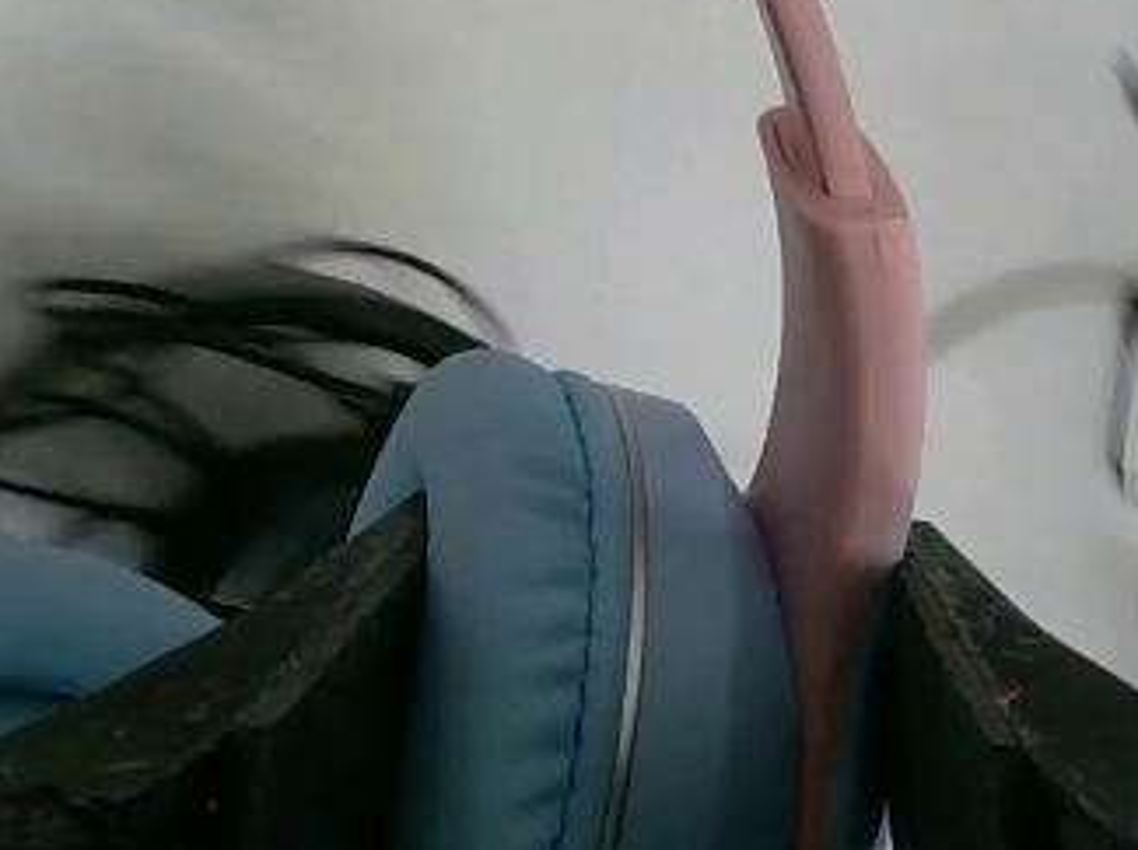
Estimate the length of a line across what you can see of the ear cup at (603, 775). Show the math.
Actual span ≈ 3.4 cm
Opposite edges: (404, 781), (792, 771)
Apparent span = √((792 - 404)² + (781 - 771)²) = 388 px
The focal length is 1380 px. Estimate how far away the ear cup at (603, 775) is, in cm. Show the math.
Depth = focal length · actual span / apparent span = 1380 · 3.4 / 388 = 12.1 cm
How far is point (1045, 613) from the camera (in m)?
0.525
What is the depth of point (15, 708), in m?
0.150
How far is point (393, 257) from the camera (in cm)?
30.5
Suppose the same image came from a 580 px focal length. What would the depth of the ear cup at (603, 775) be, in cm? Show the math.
Depth = focal length · actual span / apparent span = 580 · 3.4 / 388 = 5.1 cm
